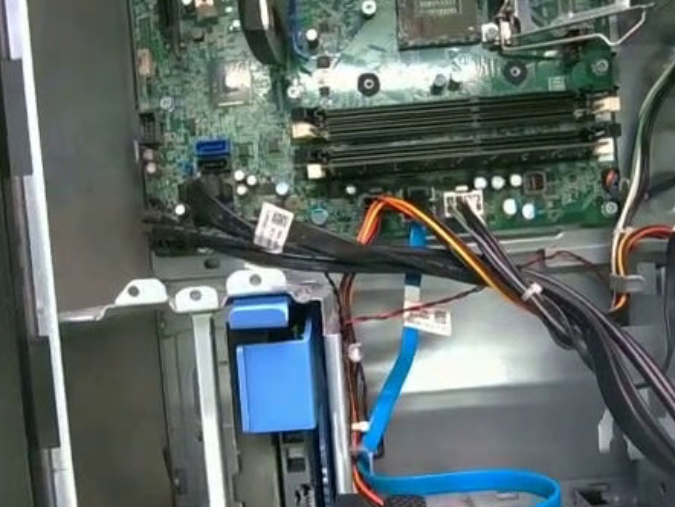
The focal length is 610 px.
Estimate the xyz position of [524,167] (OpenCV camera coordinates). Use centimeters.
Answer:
(9.5, -4.4, 31.1)

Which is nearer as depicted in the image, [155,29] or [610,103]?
[610,103]

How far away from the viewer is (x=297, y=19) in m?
0.31

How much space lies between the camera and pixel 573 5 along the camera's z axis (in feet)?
1.03

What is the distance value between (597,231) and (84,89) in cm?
25.6

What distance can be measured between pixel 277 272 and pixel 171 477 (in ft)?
0.66

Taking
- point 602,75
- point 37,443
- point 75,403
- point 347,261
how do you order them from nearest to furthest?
point 37,443 → point 75,403 → point 347,261 → point 602,75

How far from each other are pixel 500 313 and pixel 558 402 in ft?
0.19

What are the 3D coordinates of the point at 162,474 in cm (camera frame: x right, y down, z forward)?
(-9.0, 11.4, 30.5)

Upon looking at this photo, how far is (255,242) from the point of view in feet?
0.83

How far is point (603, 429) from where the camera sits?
0.27 meters

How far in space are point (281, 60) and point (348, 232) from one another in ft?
0.30

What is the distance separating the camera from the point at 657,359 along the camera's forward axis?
24.8 centimetres

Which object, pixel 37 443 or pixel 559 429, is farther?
pixel 559 429

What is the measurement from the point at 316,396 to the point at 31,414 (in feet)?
0.26

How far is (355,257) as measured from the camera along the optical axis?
0.821 ft

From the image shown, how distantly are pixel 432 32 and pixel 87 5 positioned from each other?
0.537 feet

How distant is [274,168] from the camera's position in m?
0.32

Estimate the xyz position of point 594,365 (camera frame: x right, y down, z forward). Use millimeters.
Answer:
(100, 44, 233)

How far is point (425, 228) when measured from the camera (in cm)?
27.9

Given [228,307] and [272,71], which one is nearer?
[228,307]

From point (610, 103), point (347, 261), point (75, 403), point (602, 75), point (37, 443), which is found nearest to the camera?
point (37, 443)

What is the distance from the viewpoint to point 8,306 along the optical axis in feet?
0.53
